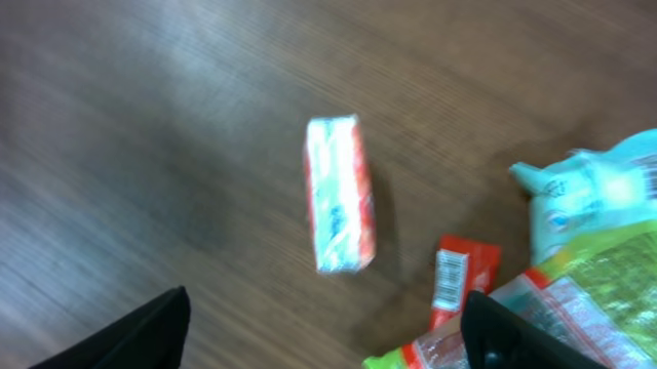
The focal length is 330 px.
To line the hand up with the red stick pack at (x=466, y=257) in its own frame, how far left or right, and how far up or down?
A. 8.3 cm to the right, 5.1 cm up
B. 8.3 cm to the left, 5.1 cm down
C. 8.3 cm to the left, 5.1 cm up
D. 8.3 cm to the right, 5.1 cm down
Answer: D.
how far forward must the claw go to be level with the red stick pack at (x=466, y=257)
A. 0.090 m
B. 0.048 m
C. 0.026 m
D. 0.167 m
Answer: A.
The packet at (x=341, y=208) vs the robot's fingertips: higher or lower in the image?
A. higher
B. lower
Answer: A.
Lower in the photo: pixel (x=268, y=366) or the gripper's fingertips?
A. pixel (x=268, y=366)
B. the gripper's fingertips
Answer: A.
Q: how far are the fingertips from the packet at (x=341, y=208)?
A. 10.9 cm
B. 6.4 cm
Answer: B.
